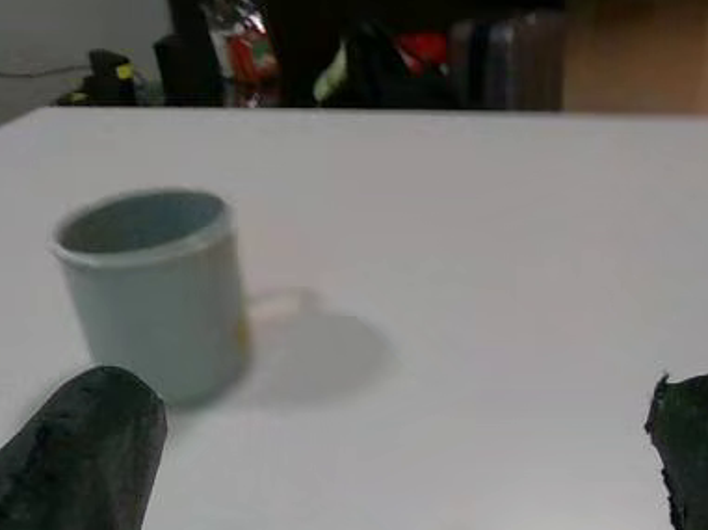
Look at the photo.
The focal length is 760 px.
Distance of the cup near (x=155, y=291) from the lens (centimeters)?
roughly 31.9 centimeters

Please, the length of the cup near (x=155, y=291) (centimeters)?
roughly 10.8 centimeters

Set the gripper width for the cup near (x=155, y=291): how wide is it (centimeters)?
roughly 7.6 centimeters

